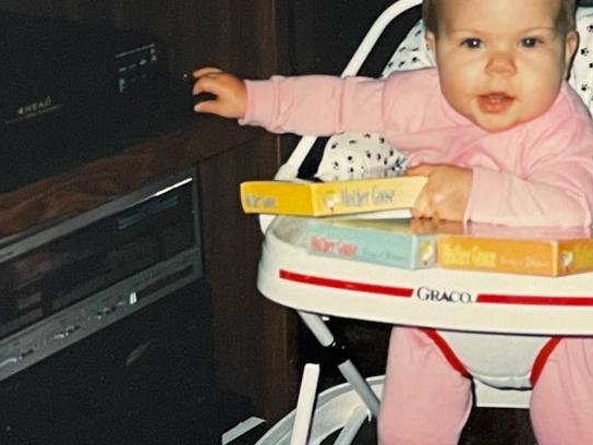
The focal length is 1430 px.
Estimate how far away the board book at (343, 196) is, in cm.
126.3
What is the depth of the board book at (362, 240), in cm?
121.2
